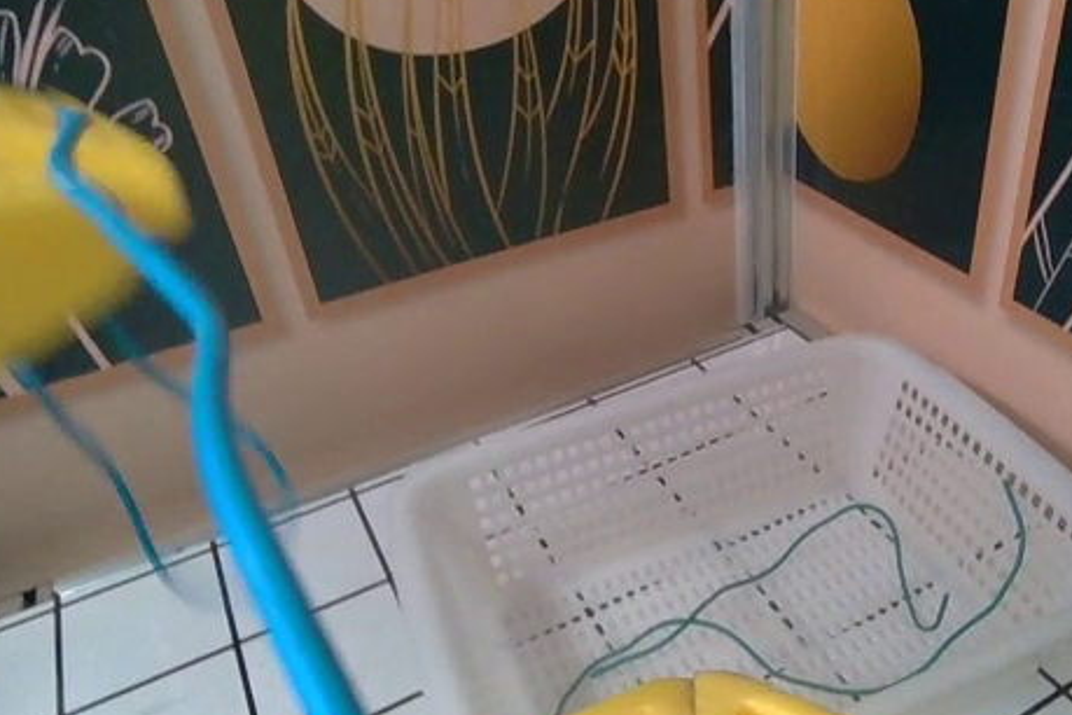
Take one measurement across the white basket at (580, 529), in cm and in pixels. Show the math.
True size ≈ 35.3 cm
Opposite edges: (424, 648), (1068, 472)
Size in the image = sqrt((1068 - 424)^2 + (648 - 472)^2) = 668 px
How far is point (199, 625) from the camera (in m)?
0.590
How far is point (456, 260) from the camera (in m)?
0.738
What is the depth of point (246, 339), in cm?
68.3
